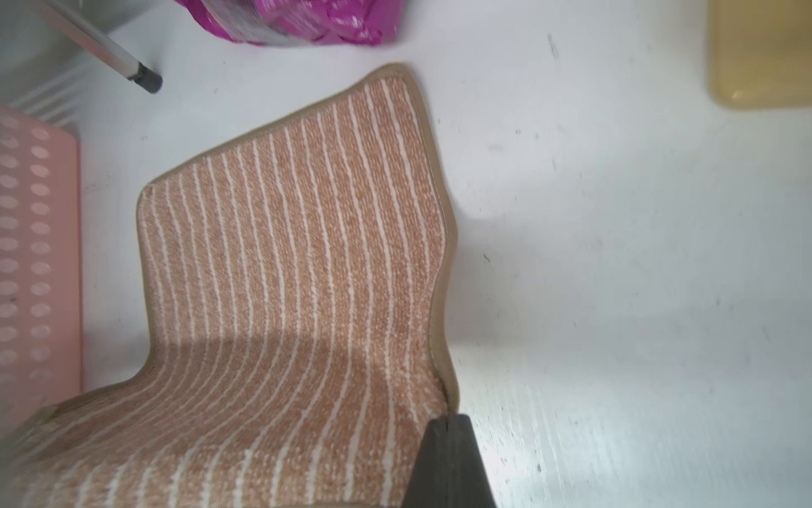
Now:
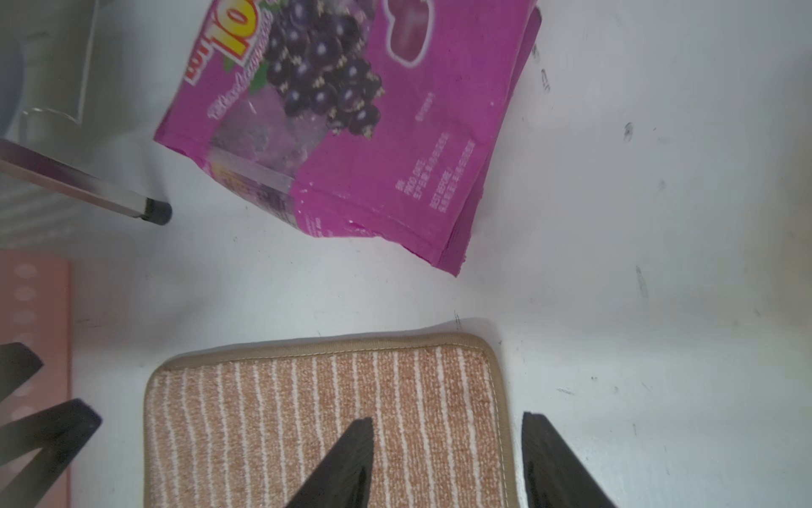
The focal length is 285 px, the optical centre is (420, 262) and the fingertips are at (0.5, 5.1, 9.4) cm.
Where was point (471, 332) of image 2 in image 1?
[392, 64]
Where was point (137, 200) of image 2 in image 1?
[130, 60]
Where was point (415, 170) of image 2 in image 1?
out of view
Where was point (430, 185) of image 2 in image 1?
out of view
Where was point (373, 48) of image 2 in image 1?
out of view
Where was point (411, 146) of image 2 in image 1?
out of view
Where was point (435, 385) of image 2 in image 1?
[366, 113]
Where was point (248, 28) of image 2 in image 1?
out of view
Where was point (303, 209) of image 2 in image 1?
out of view
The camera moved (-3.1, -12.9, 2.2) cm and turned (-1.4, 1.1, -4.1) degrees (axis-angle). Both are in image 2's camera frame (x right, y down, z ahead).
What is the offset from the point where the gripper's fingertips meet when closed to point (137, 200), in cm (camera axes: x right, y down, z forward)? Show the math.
In image 1: (130, 60)
Lens distortion: small
With the camera's turn undone = (130, 60) rotated by (1.4, -1.1, 4.1) degrees = (129, 24)
Parallax in y = 24 - 200 = -176 px
Pixels from centre = 24 - 262 = -238 px
Depth = (focal length · move down - pixels from centre · move ahead) / parallax = (285 · (-12.9) - (-238) · 2.2) / (-176) = (-3676.5 - (-523.6)) / (-176) = -3152.9 / (-176) = 17.9 cm
Right of the camera ≈ -17.9 cm
Down from the camera ≈ -3.7 cm
From the fingertips = (right, down, depth) - fingertips = (-17.9, -3.7, 17.9) - (0.5, 5.1, 9.4) = (-18.4, -8.8, 8.5) cm
If I closed now, would that point be between the fingertips? no
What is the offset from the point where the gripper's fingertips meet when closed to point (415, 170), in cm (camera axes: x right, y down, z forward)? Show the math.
In image 1: out of view, so can't triangulate
Estimated depth ≈ 12.1 cm
Right of the camera ≈ -0.2 cm
Down from the camera ≈ -3.6 cm
From the fingertips = (right, down, depth) - fingertips = (-0.2, -3.6, 12.1) - (0.5, 5.1, 9.4) = (-0.7, -8.7, 2.7) cm
If I closed now, would that point be between the fingertips? no
